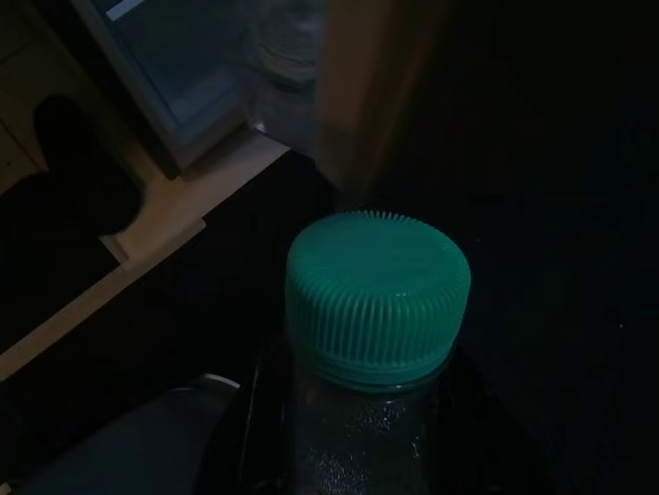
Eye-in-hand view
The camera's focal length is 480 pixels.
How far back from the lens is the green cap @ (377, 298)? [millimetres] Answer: 65 mm
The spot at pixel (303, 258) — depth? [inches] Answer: 2.8 in
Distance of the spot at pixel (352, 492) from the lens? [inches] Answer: 3.1 in
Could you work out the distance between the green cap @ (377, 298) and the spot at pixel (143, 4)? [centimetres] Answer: 47.5 cm
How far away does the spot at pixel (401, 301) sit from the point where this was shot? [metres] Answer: 0.065 m
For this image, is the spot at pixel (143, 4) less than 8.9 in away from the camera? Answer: no
